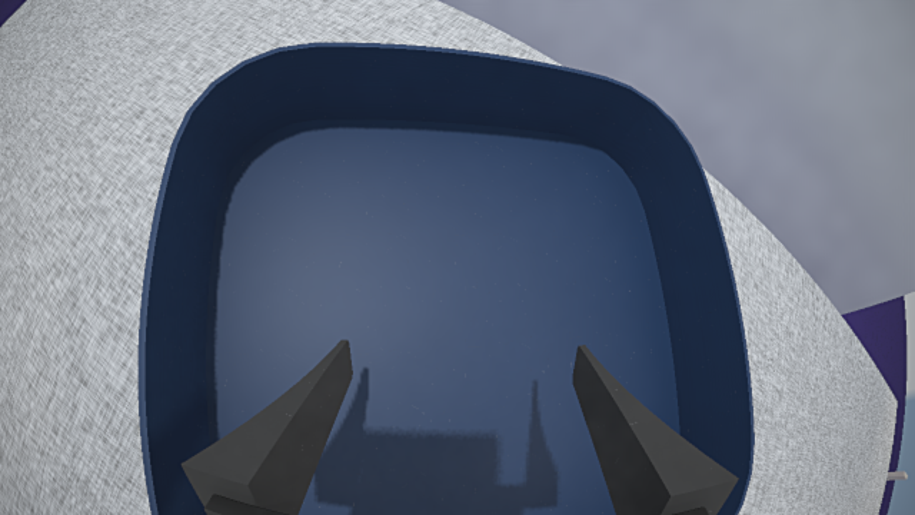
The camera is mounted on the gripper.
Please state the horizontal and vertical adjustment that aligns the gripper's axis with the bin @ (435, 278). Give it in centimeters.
left: 1.7, then up: 0.9
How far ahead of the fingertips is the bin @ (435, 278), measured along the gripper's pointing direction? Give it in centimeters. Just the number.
7.6
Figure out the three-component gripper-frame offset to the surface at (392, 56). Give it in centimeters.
left: 4.0, then up: 13.5, then forward: 8.1
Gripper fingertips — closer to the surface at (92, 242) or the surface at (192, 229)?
surface at (192, 229)
